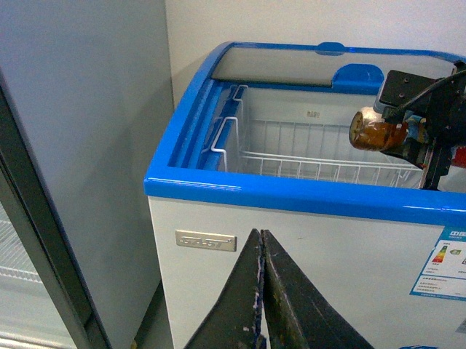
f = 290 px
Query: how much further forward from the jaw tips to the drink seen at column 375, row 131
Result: The approach depth from the fingertips to the drink seen at column 375, row 131 is about 237 millimeters.
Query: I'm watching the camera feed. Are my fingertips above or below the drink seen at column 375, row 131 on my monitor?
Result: The fingertips appear below the drink seen at column 375, row 131 in the picture.
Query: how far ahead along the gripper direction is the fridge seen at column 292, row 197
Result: Ignoring sideways offset, the fridge seen at column 292, row 197 is ahead of the fingertips along the gripper's pointing direction by 158 millimeters.
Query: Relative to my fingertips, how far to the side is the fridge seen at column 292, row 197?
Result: The off-center distance of the fridge seen at column 292, row 197 from the gripper centerline is 49 millimeters to the right.
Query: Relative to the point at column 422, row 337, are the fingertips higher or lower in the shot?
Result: In the shot, the fingertips appear higher than the point at column 422, row 337.
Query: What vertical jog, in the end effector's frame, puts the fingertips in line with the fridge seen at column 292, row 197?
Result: For the arm to point straight at the fridge seen at column 292, row 197, its up/down shift in gripper coordinates is 88 millimeters down.
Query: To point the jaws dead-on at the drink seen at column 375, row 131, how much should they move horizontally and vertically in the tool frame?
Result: The in-plane displacement from the gripper axis to the drink seen at column 375, row 131 amounts to 155 millimeters to the right and 49 millimeters down.
